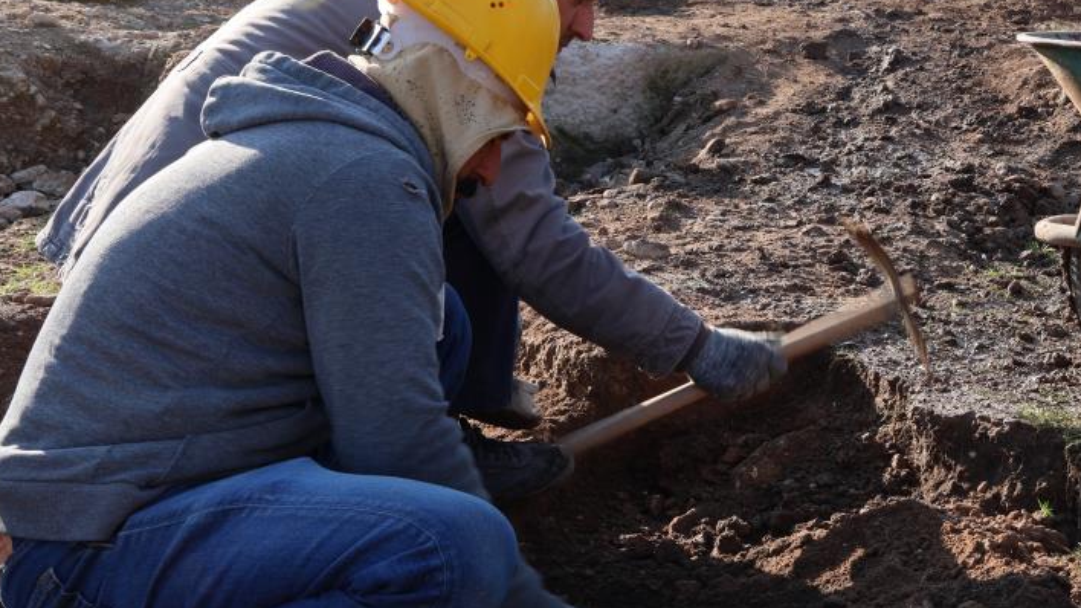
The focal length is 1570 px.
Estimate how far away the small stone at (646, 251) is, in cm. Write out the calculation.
Edges: (622, 246), (669, 254)
Actual size ≈ 15.5 cm
Apparent size = √((669 - 622)² + (254 - 246)²) = 48 px
Depth = focal length × actual size / apparent size = 1570 × 15.5 / 48 = 507.0 cm
